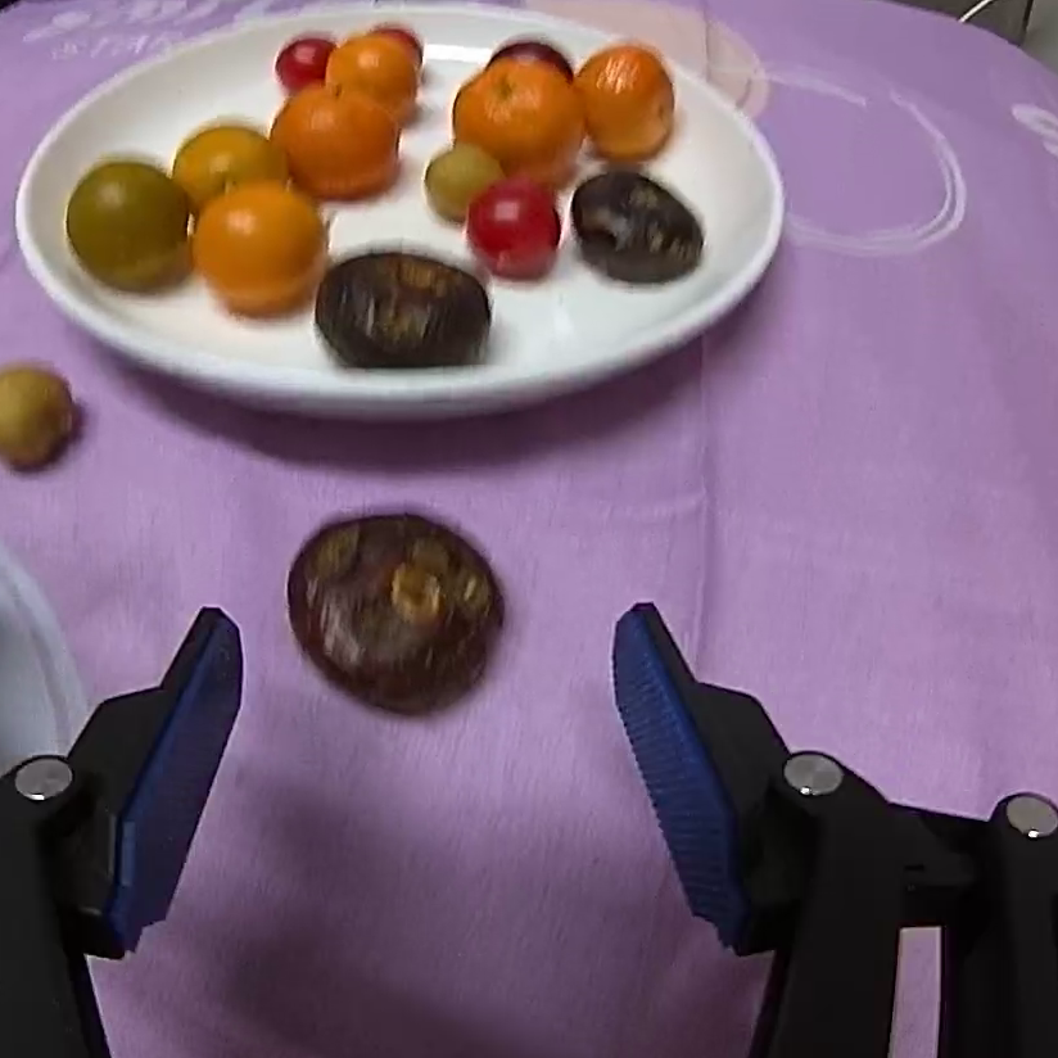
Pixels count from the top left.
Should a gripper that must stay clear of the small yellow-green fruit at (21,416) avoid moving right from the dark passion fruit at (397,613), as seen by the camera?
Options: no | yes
no
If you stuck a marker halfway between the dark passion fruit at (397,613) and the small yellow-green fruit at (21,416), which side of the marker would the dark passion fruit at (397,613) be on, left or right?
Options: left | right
right
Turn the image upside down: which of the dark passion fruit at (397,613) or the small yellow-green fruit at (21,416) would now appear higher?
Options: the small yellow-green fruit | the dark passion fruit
the dark passion fruit
